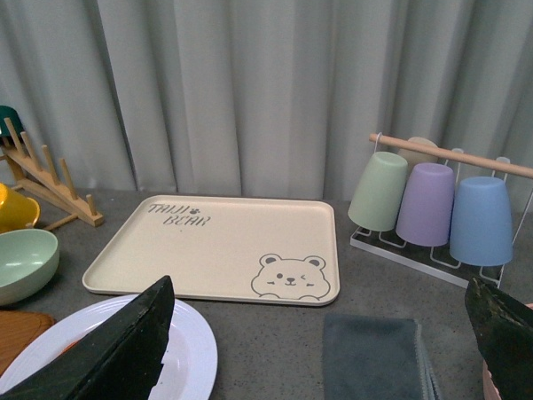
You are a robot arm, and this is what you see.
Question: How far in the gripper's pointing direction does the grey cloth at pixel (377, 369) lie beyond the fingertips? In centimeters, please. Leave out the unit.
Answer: 17.3

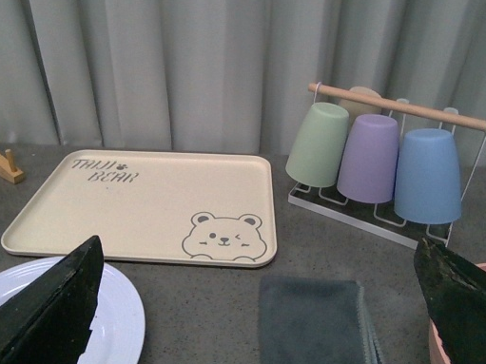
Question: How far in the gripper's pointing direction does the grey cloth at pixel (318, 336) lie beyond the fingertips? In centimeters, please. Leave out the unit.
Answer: 17.3

